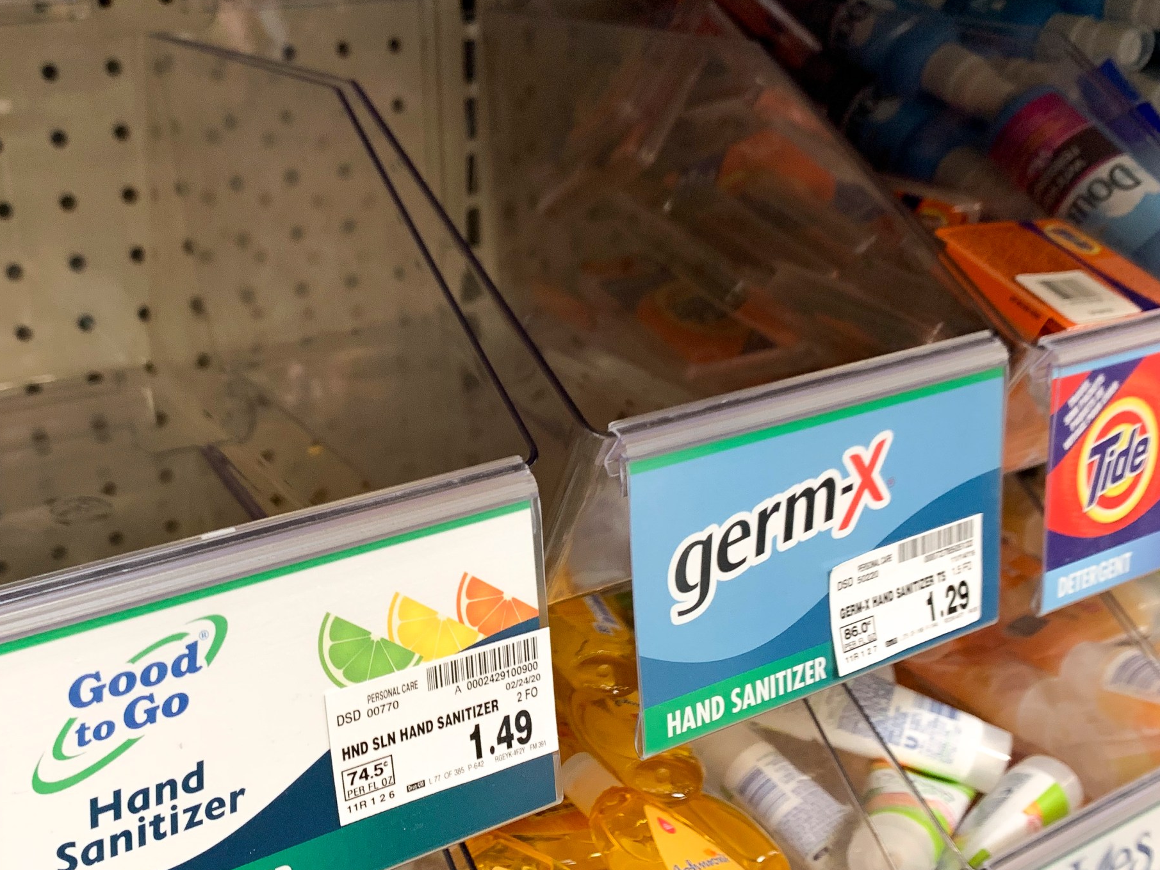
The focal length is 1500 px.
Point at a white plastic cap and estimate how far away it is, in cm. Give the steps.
Pixel: (967, 81)
Edges: (927, 62), (1008, 101)
Span in pixels = sqrt((1008 - 927)^2 + (101 - 62)^2) = 90 px
Real span: about 3.4 cm
Depth = focal length * real span / span in pixels = 1500 * 3.4 / 90 = 56.7 cm
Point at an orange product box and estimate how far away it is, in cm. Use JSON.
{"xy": [1050, 275], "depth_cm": 48.4}
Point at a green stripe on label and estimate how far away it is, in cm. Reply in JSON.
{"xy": [227, 584], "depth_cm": 35.8}
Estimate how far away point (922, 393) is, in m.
0.442
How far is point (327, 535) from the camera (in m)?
0.368
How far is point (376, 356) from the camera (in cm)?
55.0
